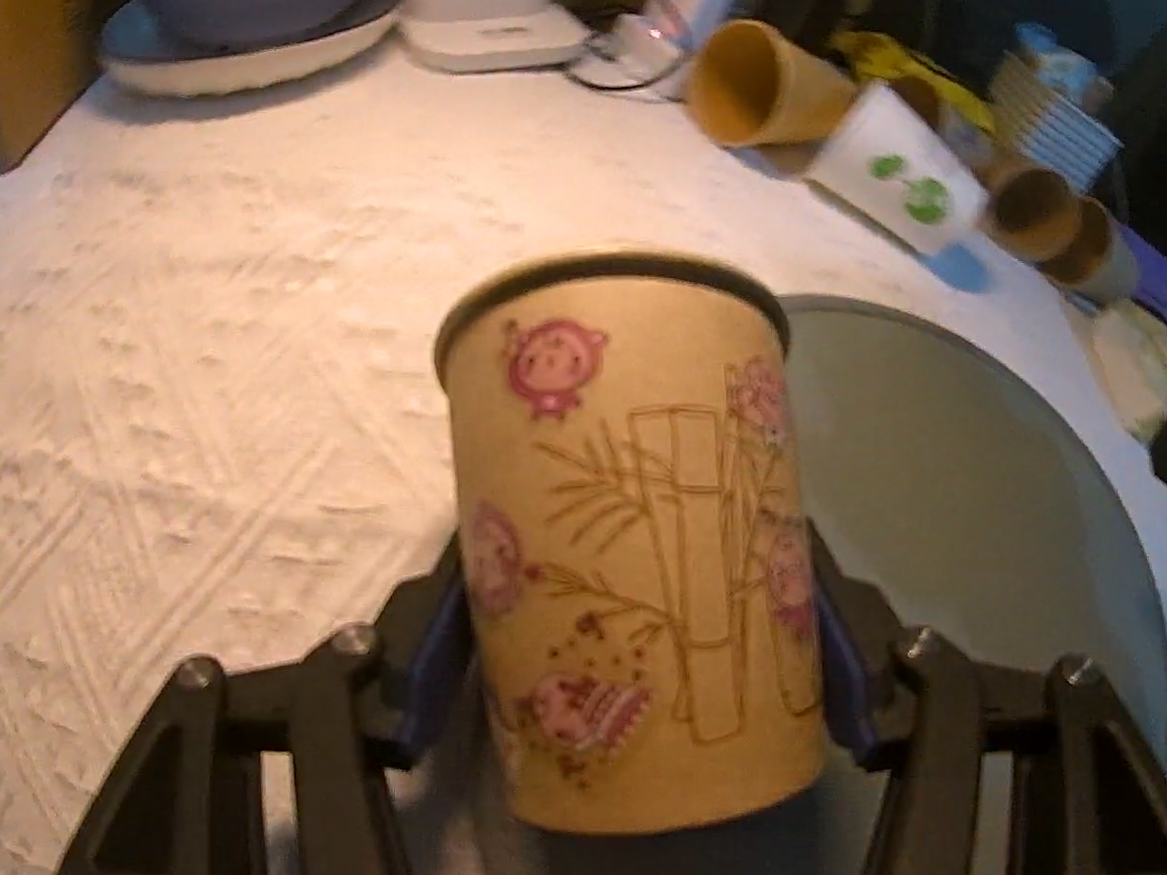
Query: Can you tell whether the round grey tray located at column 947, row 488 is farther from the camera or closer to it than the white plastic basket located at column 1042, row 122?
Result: closer
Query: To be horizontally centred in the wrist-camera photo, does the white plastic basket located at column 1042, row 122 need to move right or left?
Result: left
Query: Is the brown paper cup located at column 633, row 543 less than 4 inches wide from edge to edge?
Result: yes
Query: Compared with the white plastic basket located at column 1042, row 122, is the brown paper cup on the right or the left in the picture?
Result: left
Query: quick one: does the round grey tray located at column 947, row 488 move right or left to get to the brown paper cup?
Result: left
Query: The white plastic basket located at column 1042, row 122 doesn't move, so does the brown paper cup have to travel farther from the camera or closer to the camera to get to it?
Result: farther
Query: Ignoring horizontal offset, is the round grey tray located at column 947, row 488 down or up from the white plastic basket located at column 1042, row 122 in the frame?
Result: down
